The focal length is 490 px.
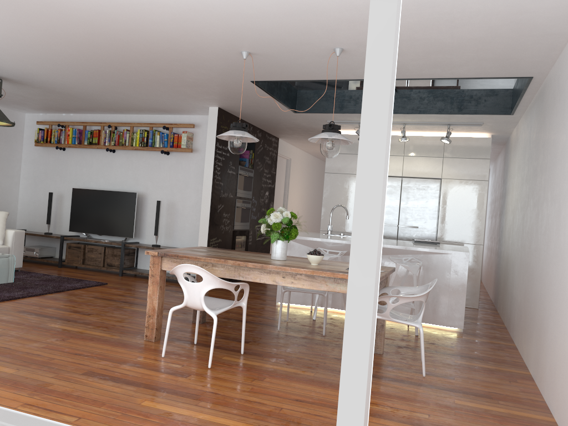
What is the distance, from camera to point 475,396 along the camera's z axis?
3.30m

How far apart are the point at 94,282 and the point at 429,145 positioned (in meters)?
5.09

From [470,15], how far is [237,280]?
5458mm

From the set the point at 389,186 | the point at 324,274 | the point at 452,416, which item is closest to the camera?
the point at 452,416

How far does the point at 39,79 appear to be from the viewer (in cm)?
595

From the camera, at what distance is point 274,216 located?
405cm

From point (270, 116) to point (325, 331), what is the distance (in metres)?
3.46

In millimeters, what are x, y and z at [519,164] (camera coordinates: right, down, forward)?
(2758, -569, 5763)

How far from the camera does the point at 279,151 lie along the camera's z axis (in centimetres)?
912

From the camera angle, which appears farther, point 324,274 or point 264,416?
point 324,274

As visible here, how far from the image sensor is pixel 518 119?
6.03 metres

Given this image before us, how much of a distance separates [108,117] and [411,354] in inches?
240

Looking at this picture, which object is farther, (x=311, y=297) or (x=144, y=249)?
(x=144, y=249)

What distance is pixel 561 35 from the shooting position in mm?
3412

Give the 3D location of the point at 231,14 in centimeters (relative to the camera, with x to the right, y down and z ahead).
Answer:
(-37, -141, 350)

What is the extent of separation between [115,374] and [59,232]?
575cm

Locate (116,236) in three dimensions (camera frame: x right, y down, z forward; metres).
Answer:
(-2.59, 0.36, 7.60)

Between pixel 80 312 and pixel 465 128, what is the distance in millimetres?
5393

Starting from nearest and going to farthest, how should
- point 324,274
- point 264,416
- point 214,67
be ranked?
point 264,416, point 324,274, point 214,67

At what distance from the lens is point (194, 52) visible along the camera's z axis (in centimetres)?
442

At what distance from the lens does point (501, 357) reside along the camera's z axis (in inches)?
173

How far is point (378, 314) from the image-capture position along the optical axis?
3.74 m

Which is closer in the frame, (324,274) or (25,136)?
(324,274)
